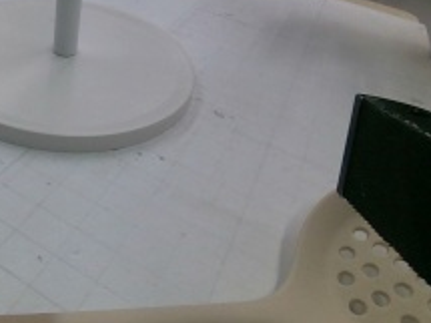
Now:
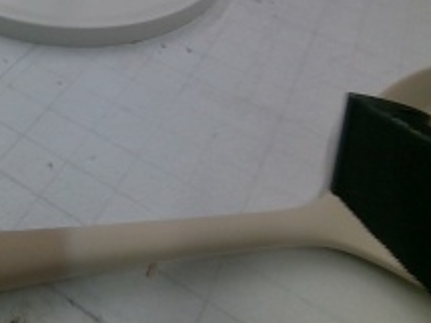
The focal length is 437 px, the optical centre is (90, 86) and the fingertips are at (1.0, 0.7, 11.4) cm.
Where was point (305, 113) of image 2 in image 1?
[261, 216]
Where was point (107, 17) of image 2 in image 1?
[91, 126]
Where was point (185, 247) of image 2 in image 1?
out of view
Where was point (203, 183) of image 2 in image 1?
[173, 277]
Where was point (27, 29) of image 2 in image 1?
[21, 134]
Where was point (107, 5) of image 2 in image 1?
[91, 116]
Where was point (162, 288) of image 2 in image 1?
out of view
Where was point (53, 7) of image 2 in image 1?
[45, 116]
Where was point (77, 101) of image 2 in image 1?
[64, 200]
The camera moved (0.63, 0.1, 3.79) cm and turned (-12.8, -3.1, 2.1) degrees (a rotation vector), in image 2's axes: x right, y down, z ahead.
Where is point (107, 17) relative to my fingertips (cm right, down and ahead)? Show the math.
Match in image 1: (91, 126)
Lens distortion: small, but the point shifts too little to triangulate reliably
Depth by eye: about 24.0 cm
Right of the camera = (x - centre x) * depth / focal length = (107 - 90) * 24.0 / 437 = 0.9 cm
Down from the camera = (y - centre y) * depth / focal length = (17 - 86) * 24.0 / 437 = -3.8 cm
Offset = (right, down, depth) - fingertips = (0.9, -3.8, 24.0) - (1.0, 0.7, 11.4) = (-0.1, -4.5, 12.6) cm
Is that point where the fingertips would close? no
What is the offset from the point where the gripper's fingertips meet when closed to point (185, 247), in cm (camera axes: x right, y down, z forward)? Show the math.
Match in image 1: out of view, so can't triangulate
Depth by eye: about 15.9 cm
Right of the camera = (x - centre x) * depth / focal length = (185 - 90) * 15.9 / 437 = 3.5 cm
Down from the camera = (y - centre y) * depth / focal length = (247 - 86) * 15.9 / 437 = 5.9 cm
Offset = (right, down, depth) - fingertips = (3.5, 5.9, 15.9) - (1.0, 0.7, 11.4) = (2.5, 5.2, 4.5) cm
Is that point where the fingertips would close? no
